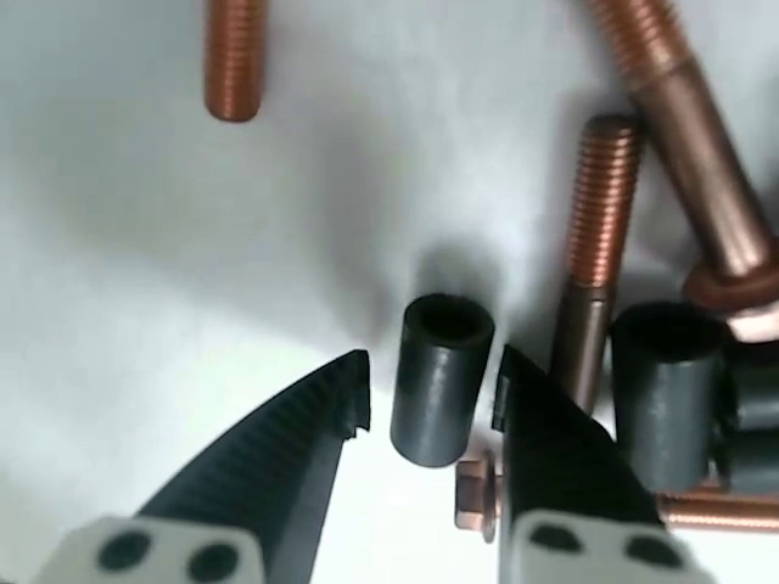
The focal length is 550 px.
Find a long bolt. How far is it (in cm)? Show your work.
Location: (236, 21)
Edges: (205, 59), (263, 61)
Span in pixels = √((263 − 205)² + (61 − 59)²) = 58 px
Real span ≈ 1.2 cm
Distance from the camera = focal length × real span ÷ span in pixels = 550 × 1.2 ÷ 58 = 11.4 cm
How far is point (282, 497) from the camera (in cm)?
8.8
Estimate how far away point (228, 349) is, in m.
0.161
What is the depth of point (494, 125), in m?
0.118
